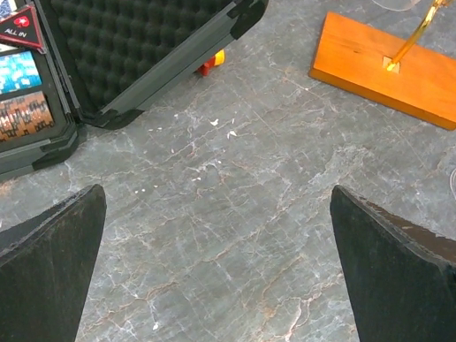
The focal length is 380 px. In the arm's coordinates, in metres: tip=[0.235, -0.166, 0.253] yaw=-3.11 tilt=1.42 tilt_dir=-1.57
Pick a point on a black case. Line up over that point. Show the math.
Black case: at (148, 1)
Going straight down, the gripper lands at: (177, 299)
Offset right in the picture ≈ -0.050 m
Offset up in the picture ≈ 0.256 m
Picture right, in the arm's axes = (cos(yaw), sin(yaw)) = (cos(-3.11), sin(-3.11)) = (-1.000, -0.032)
Picture up, in the arm's axes = (-sin(yaw), cos(yaw)) = (0.032, -1.000)
Move = offset right · picture right + offset up · picture up = -0.050 · (-1.000, -0.032) + 0.256 · (0.032, -1.000) = (0.058, -0.254) m
Target = tip + move = (0.235, -0.166) + (0.058, -0.254) = (0.293, -0.420) m
Distance to move = √(0.058² + (-0.254)²) = 0.261 m
Lined up to begin with (within 0.02 m)? 0.261 ≥ 0.02, so no
